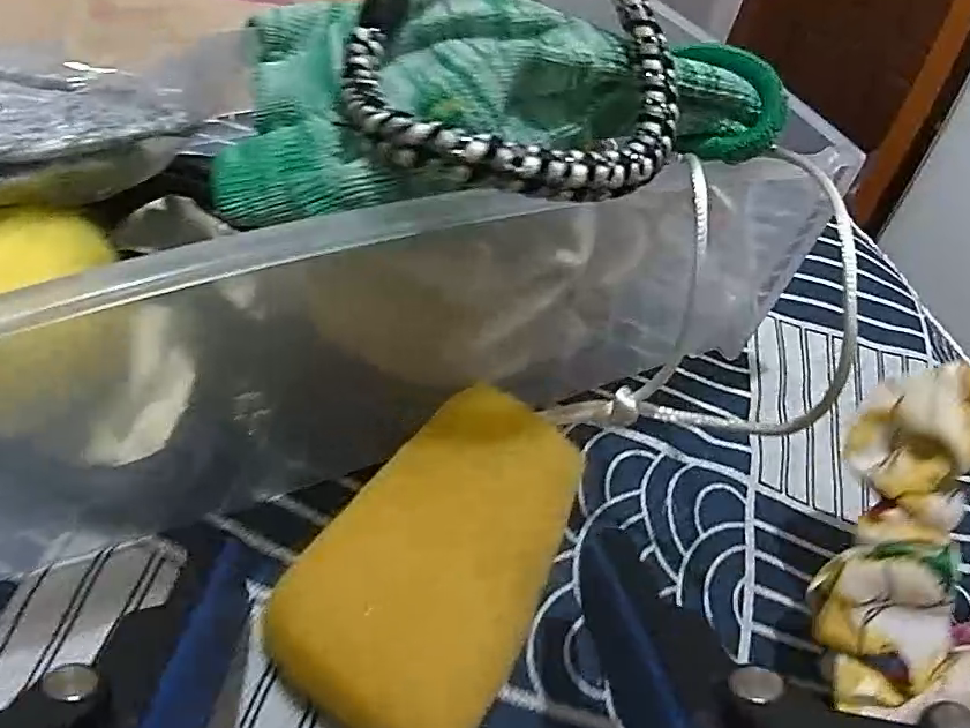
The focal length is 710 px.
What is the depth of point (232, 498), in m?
0.140
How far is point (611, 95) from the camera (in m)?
0.113
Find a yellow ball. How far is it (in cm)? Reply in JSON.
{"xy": [21, 383], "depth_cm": 8.5}
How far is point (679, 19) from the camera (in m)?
0.184
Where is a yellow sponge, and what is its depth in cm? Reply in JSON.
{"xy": [399, 622], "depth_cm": 10.5}
